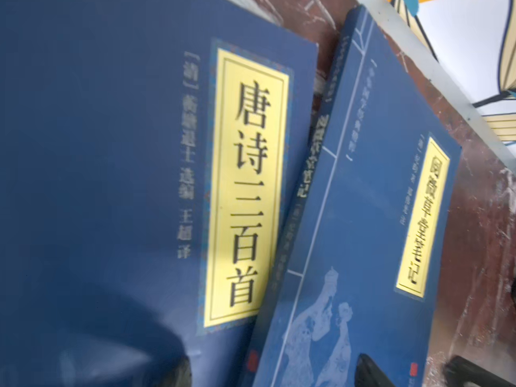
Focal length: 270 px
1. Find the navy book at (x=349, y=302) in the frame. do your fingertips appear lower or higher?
Lower
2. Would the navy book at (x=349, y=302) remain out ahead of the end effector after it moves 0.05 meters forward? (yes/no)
No
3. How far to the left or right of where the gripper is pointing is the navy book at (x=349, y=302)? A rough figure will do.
Right 0.04 meters
